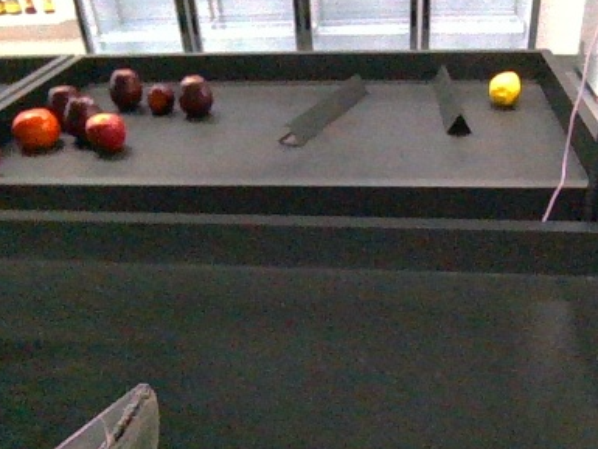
The estimated depth of the apple located at [106, 126] from the camera is 1.20 metres.
The breadth of the apple located at [106, 126] is about 0.08 metres.
